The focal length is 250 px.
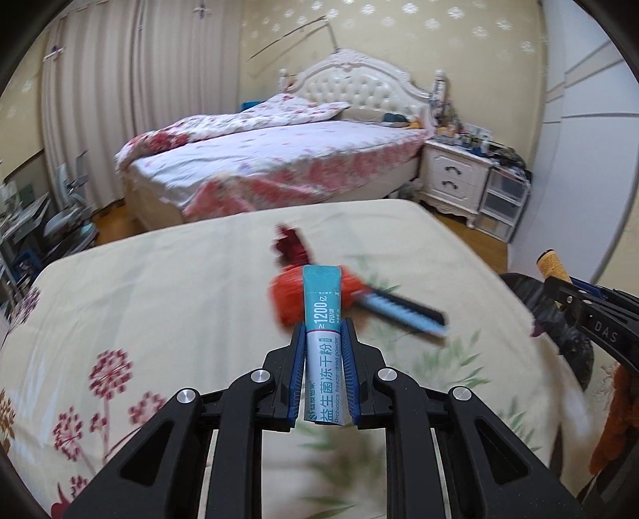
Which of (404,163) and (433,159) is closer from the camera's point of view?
(404,163)

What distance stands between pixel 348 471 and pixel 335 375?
8.0 centimetres

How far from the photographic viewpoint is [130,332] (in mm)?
180

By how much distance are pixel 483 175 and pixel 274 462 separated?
1.90 meters

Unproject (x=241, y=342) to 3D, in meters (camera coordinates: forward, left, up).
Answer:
(0.188, 0.067, -0.061)

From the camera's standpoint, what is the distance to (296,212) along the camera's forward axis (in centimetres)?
36.1

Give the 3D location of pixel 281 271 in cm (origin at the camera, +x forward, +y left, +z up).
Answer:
(26.0, 4.4, -0.3)

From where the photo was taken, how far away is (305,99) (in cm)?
205.9

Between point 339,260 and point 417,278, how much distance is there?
0.09 m

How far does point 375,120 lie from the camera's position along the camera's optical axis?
5.373 ft

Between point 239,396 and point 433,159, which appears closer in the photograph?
point 239,396

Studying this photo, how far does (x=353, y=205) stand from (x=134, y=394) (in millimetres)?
381

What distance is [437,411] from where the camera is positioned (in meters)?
0.06

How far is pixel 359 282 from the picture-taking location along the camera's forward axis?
8.26 inches

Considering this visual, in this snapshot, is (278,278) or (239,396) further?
(278,278)

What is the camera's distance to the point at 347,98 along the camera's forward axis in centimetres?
196.2

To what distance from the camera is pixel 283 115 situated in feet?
4.77

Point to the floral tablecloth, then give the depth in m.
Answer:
[160,304], 0.214 m
